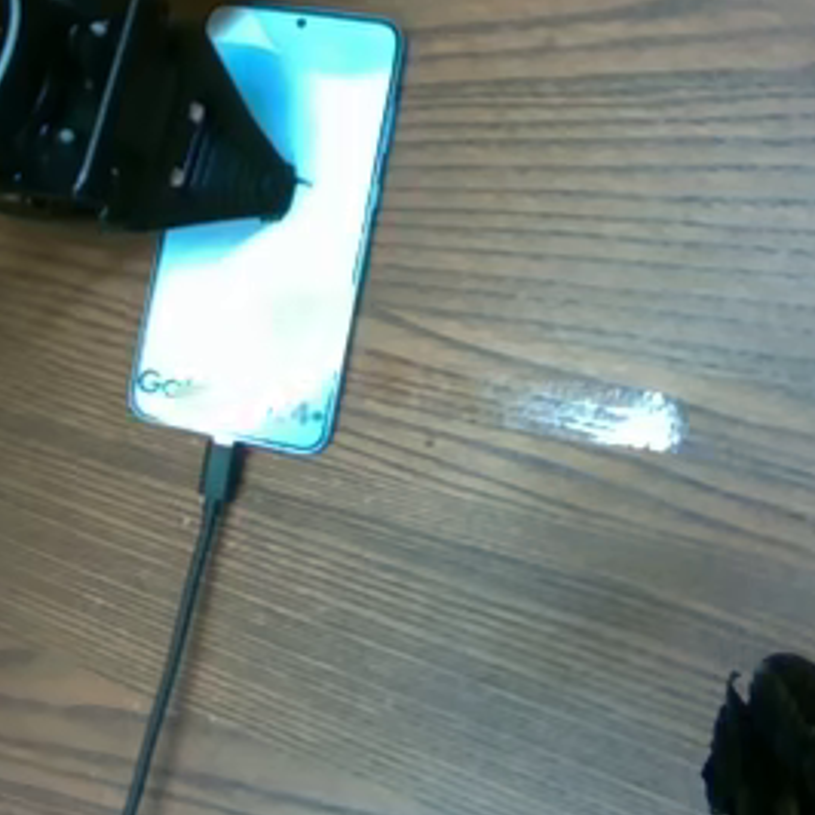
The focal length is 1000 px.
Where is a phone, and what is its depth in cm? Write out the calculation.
Location: (255, 286)
Endpoints: (225, 440), (310, 10)
Size in the image = sqrt((310 - 225)**2 + (440 - 10)**2) = 438 px
True size ~ 16.3 cm
Distance = focal length * true size / size in the image = 1000 * 16.3 / 438 = 37.2 cm
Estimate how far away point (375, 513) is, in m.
0.352
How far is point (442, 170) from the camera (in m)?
0.353
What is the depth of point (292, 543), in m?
0.363
